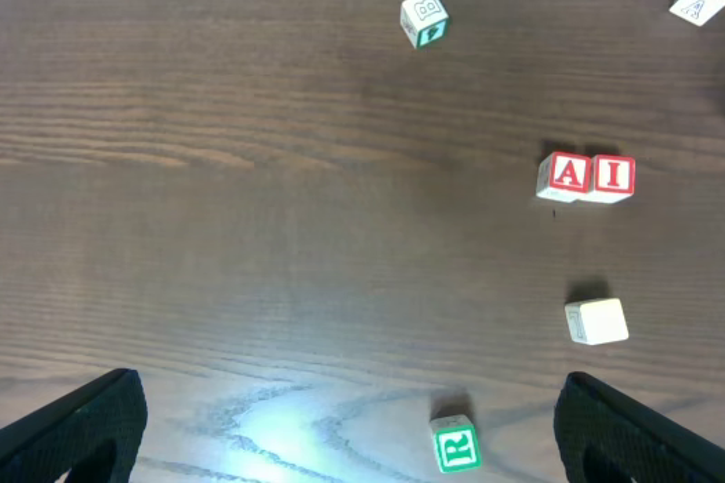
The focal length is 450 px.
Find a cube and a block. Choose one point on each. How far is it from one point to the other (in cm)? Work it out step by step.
Cube: at (457, 449), depth: about 31.7 cm
Block: at (595, 316), depth: about 32.8 cm
Difference across the image: about 13.9 cm
Depth difference = 32.8 - 31.7 = 1.1 cm
Total distance = sqrt(difference across the image^2 + depth difference^2) = sqrt(13.9^2 + 1.1^2) = 13.9 cm
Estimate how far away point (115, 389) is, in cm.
8.5
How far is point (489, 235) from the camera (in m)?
0.37
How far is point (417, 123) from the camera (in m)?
0.39
